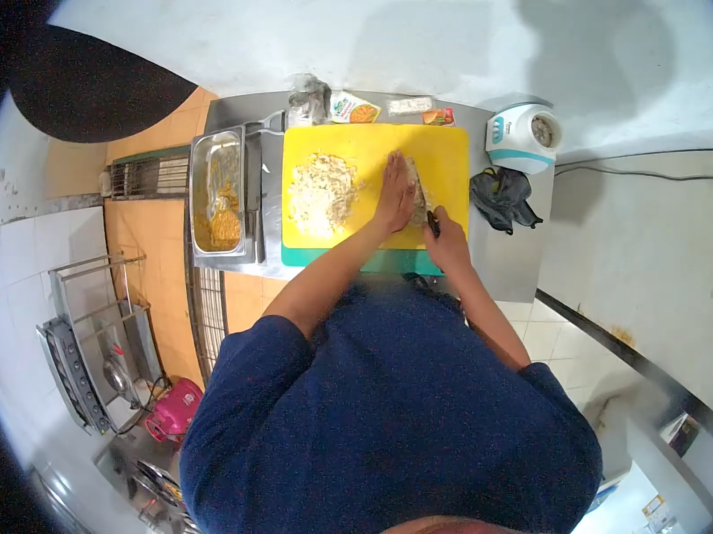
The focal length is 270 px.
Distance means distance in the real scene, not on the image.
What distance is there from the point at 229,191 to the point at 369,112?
1.362 feet

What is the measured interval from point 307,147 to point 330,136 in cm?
6.1

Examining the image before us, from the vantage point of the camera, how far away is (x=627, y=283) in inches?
19.84

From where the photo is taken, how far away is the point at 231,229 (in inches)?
26.55

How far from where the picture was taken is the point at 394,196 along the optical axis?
53.6cm

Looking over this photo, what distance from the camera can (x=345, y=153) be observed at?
59.5 cm

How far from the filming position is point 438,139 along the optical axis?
1.821ft

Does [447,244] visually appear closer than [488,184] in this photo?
Yes

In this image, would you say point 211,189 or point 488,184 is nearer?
point 488,184

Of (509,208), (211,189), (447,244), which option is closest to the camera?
(447,244)

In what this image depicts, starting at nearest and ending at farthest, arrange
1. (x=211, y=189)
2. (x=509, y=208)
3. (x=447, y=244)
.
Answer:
(x=447, y=244) < (x=509, y=208) < (x=211, y=189)

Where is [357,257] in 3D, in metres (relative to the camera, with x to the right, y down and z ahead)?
(0.001, -0.016, 0.480)

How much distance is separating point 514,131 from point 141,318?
2445mm

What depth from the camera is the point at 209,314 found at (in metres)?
1.675

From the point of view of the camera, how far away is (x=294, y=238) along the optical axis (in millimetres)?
657

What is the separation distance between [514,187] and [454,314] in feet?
1.235

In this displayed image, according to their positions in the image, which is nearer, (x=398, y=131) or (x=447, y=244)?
(x=447, y=244)

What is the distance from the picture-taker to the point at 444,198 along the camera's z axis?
567mm

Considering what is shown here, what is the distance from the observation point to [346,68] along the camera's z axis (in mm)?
448

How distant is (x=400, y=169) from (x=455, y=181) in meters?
0.134

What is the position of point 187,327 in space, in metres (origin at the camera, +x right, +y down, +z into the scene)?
(-1.263, 0.435, 1.711)

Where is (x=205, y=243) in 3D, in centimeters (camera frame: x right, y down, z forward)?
(-41.6, -6.2, 66.7)

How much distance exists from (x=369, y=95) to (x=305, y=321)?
543mm
